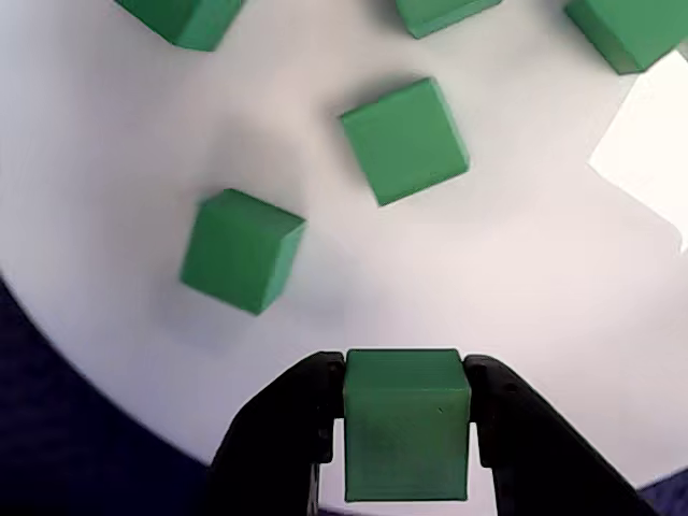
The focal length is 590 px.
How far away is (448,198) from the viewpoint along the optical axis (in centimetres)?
15.3

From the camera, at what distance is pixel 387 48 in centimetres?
14.6

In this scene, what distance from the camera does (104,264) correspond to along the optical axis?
169 millimetres

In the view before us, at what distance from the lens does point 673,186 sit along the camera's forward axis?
0.468ft

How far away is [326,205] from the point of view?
15.7 centimetres

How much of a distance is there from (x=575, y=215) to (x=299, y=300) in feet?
0.258

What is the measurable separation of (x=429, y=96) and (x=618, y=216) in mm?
60

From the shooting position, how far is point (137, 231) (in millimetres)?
166

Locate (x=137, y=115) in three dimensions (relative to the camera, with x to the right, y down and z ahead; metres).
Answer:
(-0.075, -0.042, 0.158)

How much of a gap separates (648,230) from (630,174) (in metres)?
0.016

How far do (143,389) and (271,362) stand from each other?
48mm

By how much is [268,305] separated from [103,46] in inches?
3.86

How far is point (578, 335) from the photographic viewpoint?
0.509 feet

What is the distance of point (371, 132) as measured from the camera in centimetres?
13.8

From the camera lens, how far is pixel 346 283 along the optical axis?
16.1cm

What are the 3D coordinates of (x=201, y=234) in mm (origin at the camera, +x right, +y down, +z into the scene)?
(-46, -5, 141)

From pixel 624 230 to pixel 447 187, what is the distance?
49 millimetres

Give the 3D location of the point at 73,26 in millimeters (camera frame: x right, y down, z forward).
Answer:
(-104, -75, 154)
